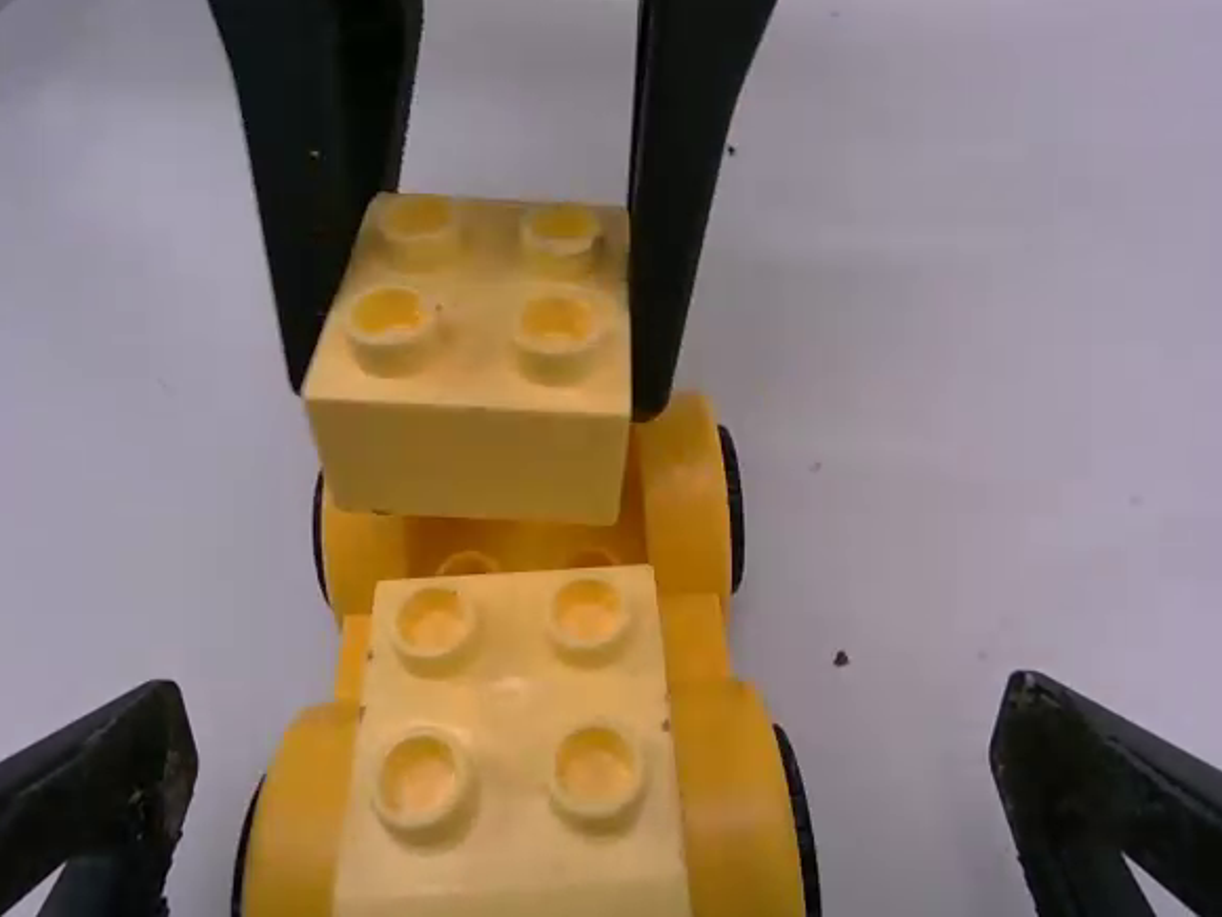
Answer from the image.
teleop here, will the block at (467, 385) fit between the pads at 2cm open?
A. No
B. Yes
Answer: A.
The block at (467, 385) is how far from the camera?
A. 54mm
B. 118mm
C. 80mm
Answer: C.
